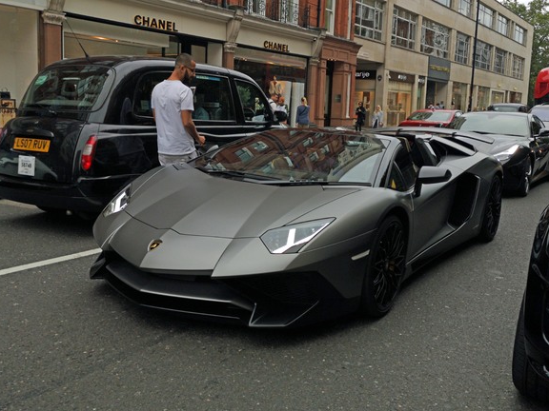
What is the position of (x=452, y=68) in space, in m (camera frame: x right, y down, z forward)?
(15.10, -11.70, 49.52)

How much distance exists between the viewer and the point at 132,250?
3598 millimetres

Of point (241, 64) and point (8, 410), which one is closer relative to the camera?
point (8, 410)

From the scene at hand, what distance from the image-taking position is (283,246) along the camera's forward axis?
3.35m

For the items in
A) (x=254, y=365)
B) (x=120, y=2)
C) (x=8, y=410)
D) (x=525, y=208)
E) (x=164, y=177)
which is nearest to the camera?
(x=8, y=410)

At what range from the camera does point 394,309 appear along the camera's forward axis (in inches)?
164

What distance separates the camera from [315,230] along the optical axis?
3.46 meters

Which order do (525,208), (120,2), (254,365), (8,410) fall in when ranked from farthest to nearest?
1. (120,2)
2. (525,208)
3. (254,365)
4. (8,410)

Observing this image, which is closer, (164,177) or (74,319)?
(74,319)

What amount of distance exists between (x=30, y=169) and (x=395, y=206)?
391 centimetres

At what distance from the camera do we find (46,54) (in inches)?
625

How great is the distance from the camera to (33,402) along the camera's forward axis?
274 centimetres

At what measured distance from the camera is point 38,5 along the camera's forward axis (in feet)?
51.2

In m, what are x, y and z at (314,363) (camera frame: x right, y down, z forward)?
(0.22, 0.88, 3.24)

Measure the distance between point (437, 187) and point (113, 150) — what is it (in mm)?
3233

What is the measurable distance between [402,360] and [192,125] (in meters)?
3.68

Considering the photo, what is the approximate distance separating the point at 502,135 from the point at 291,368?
887 cm

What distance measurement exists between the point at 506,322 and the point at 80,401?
2.79 m

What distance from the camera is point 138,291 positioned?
348cm

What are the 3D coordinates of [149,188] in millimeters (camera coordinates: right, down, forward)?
(-925, -123, 4342)

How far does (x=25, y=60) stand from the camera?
15.8m

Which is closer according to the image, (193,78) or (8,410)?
(8,410)

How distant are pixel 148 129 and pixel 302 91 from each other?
22.0 metres
